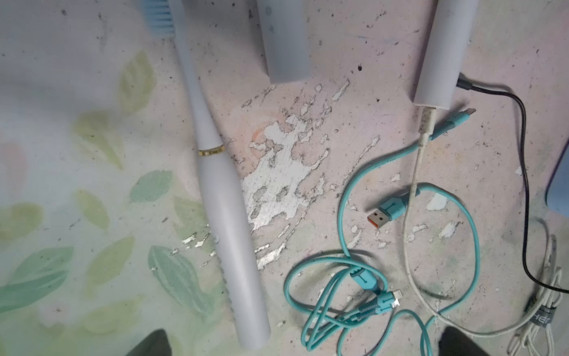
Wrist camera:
**Question:** distance camera the grey electric toothbrush seen at (451, 20)
**Answer:** 17 cm.

**Question:** camera to point (492, 25) distance pls
**Answer:** 19 cm.

**Question:** Which one is more in the foreground, point (424, 153) or point (561, 168)?
**Answer:** Point (424, 153).

**Question:** What's the camera depth reading for point (129, 231)?
**Answer:** 17 cm.

**Question:** How far is point (179, 267) from where the picture was taken?
**Answer:** 19 cm.

**Question:** From the camera, how far is point (87, 114)?
**Answer:** 15 cm.

**Question:** Let me know the depth of point (543, 128).
**Answer:** 24 cm.

